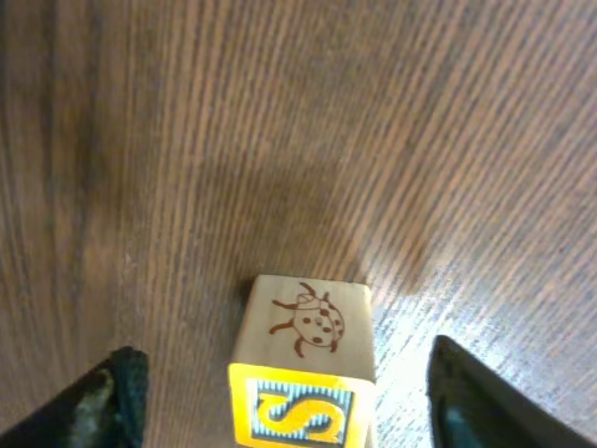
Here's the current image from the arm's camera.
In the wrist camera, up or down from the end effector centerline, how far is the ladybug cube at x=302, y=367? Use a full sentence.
From the hand camera's perspective, the ladybug cube at x=302, y=367 is offset from the gripper centerline by 10 mm up.
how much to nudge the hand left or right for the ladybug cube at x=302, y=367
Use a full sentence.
I need to move sideways to line up with the ladybug cube at x=302, y=367, and the move is 7 mm to the right.
